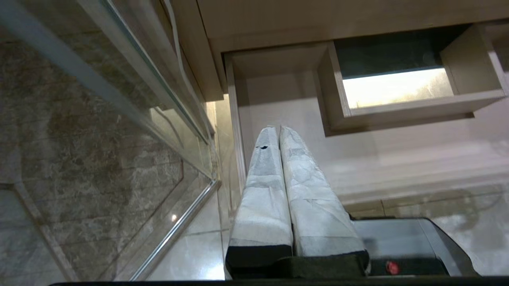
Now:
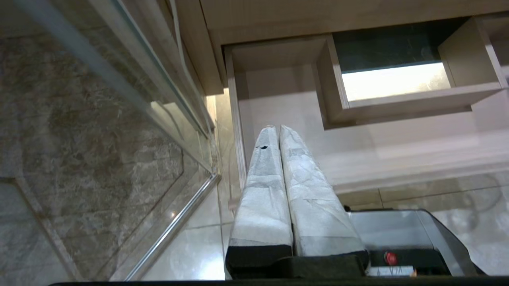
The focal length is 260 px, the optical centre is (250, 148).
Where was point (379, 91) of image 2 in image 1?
[380, 98]
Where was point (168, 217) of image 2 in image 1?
[168, 223]
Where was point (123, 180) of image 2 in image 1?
[123, 185]
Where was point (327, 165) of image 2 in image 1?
[329, 173]
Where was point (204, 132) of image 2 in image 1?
[204, 138]
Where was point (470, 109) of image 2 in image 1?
[472, 116]
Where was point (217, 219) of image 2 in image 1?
[217, 225]
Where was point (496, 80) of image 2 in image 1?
[499, 87]
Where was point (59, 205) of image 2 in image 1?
[58, 211]
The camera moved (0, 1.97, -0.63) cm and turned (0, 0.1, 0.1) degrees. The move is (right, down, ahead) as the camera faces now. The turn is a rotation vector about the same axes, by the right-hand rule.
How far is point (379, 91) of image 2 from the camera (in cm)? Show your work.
Same point in image 1: (380, 98)
Lens distortion: small
Without the rotation = (380, 98) rotated by (0, -0.1, -0.1) degrees = (379, 98)
Parallax in y = 98 - 91 = 7 px, too small to triangulate
Depth: about 78.2 cm
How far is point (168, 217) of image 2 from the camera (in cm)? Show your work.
Same point in image 1: (168, 223)
Lens distortion: small
Without the rotation = (168, 223) rotated by (0, -0.1, -0.1) degrees = (168, 223)
Parallax in y = 223 - 217 = 6 px, too small to triangulate
Depth: about 86.7 cm
